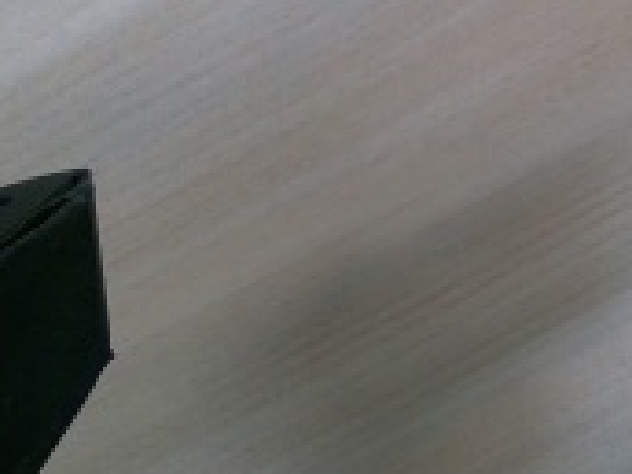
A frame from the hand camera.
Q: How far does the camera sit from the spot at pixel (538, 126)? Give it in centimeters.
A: I'd say 13.5 cm.
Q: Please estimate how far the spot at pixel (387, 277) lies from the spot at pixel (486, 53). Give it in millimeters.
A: approx 43 mm
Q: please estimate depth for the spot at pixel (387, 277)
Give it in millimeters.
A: Roughly 139 mm.
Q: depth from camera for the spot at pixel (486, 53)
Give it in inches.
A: It's 5.3 in away.
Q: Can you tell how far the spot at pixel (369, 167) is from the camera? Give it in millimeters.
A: 138 mm, roughly.
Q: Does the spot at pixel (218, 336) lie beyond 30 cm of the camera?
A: Nope
